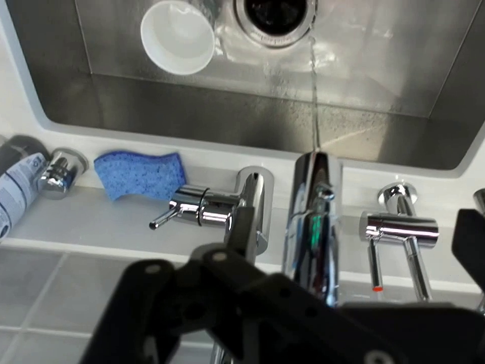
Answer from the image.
- How long is the blue sponge at (133, 173) from one end to the other (m)? Just the number.
= 0.108
- So how far away from us is the blue sponge at (133, 173) in this picture (m)? Just the number.
= 0.482
- Looking at this photo, what's the depth of the faucet at (407, 230) (m)? Just the number.
= 0.463
- Work out how far the blue sponge at (133, 173) is from the faucet at (407, 230). Measure in m. Just the number.
= 0.358
